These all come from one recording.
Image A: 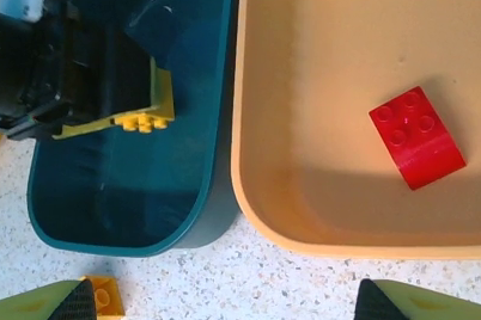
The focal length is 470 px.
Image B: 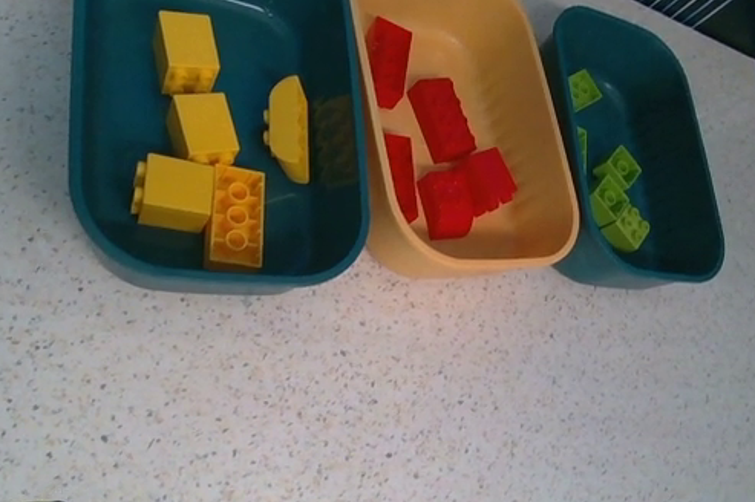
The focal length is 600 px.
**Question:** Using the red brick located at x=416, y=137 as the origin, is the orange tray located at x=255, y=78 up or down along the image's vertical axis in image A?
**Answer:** up

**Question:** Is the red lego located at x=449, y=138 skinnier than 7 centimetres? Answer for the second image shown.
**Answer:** yes

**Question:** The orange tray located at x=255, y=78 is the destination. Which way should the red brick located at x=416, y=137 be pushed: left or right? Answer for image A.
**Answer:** left

